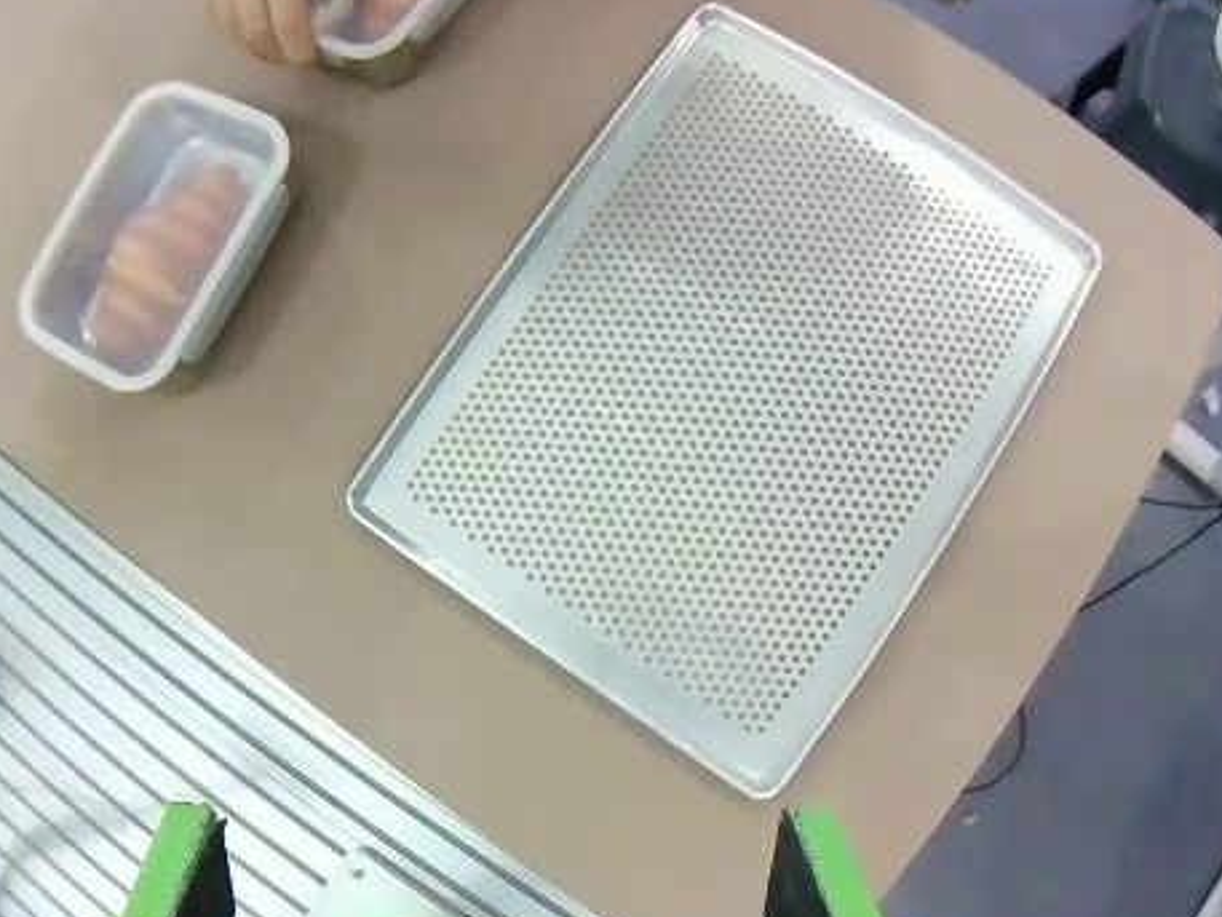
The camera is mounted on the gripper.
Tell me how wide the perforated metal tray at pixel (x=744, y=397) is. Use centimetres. 31.1 centimetres.
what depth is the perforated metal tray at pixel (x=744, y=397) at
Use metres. 0.552 metres.
